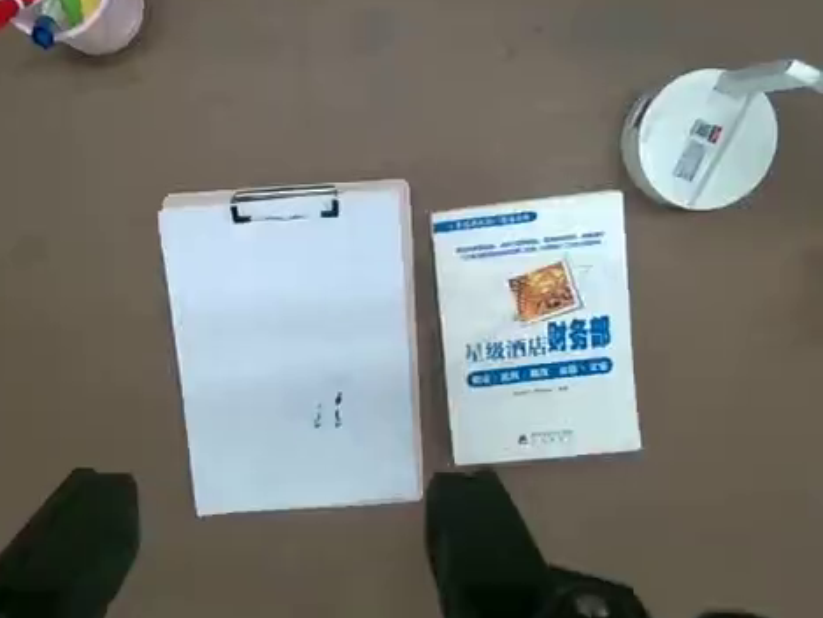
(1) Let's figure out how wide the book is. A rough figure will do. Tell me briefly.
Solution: In reality, the book is 7 in wide.
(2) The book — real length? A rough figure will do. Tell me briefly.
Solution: The object referred to as the book is roughly 10 in long.
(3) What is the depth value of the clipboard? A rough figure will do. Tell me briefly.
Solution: Looking through the camera, the clipboard is about 25 in away.
